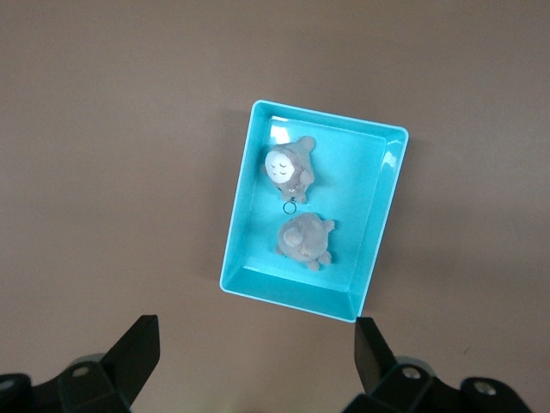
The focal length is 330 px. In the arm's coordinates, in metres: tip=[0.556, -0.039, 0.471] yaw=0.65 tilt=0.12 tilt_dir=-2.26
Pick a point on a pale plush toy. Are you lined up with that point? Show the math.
Pale plush toy: pixel (304, 234)
Spot straight below the gripper: (299, 217)
Error right in the picture ≈ 0.009 m
Error up in the picture ≈ -0.026 m
Picture right, in the arm's axes = (cos(yaw), sin(yaw)) = (cos(0.65), sin(0.65)) = (0.796, 0.605)
Picture up, in the arm's axes = (-sin(yaw), cos(yaw)) = (-0.605, 0.796)
Move = error right × picture right + error up × picture up = 0.009 × (0.796, 0.605) + (-0.026) × (-0.605, 0.796) = (0.023, -0.015) m
Goal = tip + move = (0.556, -0.039) + (0.023, -0.015) = (0.579, -0.054) m
Length of the move = √(0.023² + (-0.015)²) = 0.027 m
Lined up (within 0.02 m)? 0.027 ≥ 0.02, so no
